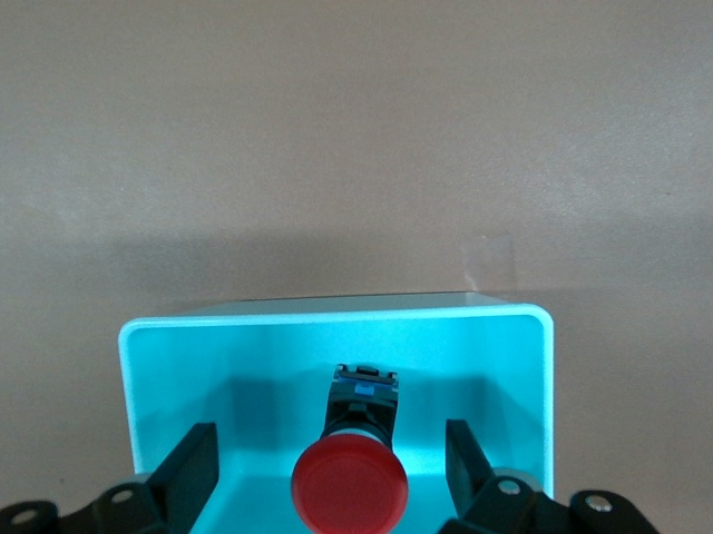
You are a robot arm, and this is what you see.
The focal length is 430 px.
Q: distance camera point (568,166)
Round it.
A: 20 cm or so.
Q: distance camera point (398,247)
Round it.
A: 21 cm or so.
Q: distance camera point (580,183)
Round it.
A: 20 cm or so.
